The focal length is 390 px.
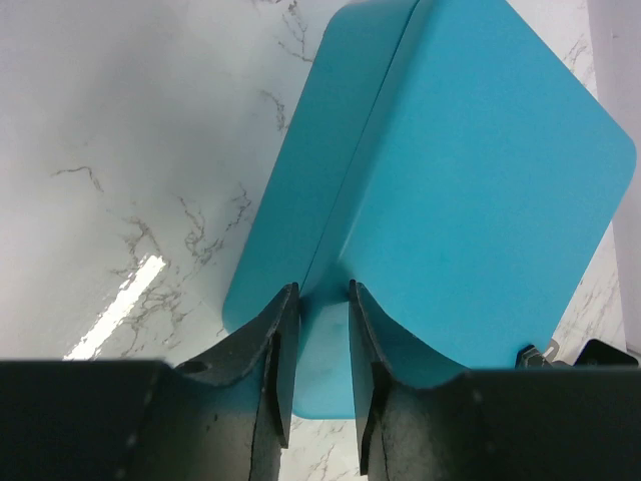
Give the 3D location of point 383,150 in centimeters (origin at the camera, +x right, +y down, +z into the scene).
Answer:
(2.1, -3.3, 14.2)

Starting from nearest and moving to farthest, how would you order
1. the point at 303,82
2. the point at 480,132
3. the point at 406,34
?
the point at 406,34, the point at 480,132, the point at 303,82

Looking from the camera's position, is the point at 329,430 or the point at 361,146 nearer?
the point at 361,146

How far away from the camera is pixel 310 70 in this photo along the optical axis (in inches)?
7.37

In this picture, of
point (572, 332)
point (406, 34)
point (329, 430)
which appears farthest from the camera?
point (572, 332)

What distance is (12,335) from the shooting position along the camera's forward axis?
146 mm

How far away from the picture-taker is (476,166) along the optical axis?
169 millimetres

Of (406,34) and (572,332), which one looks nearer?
(406,34)

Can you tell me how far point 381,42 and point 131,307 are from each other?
0.152 meters

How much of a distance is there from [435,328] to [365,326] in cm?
10.1

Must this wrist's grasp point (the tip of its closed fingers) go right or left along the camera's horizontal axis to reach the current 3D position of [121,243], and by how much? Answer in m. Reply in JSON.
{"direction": "left", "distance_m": 0.082}

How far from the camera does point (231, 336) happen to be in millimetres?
94

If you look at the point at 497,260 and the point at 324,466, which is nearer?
the point at 497,260

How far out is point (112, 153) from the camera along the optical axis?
148 millimetres

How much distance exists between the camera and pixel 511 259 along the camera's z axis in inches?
7.90

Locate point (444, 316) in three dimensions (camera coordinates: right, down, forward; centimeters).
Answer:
(5.7, 3.6, 19.0)

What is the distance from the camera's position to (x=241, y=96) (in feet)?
0.562

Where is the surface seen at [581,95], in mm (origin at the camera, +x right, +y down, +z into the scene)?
(124, -71, 189)

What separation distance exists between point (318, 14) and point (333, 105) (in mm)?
49

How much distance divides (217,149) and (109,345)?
0.097 m

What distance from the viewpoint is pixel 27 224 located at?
5.45 inches

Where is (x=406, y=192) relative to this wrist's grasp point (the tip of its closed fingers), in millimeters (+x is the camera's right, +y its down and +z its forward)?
(33, -38, 4)

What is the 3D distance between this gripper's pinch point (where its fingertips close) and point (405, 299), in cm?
4.2

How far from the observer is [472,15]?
146 mm

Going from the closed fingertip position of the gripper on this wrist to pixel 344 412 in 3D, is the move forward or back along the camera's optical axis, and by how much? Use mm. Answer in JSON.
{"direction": "forward", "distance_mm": 21}

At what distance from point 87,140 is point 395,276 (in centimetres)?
12.8

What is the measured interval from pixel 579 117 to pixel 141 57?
0.658 feet
